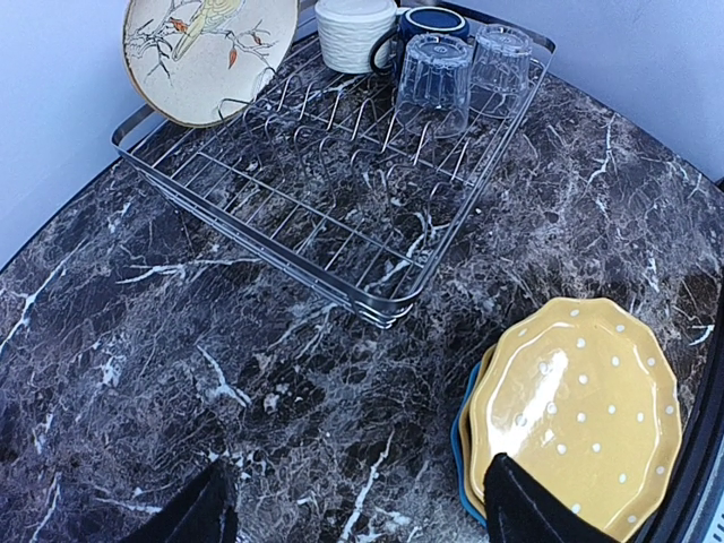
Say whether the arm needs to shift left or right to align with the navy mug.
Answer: Right
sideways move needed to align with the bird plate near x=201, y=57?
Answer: 145 millimetres left
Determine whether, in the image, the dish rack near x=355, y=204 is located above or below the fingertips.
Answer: Above
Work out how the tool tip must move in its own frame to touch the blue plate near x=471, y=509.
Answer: 77 millimetres right; 148 millimetres down; 75 millimetres forward
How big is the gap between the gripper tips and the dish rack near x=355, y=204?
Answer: 317 millimetres
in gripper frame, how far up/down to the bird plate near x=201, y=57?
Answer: 147 millimetres up
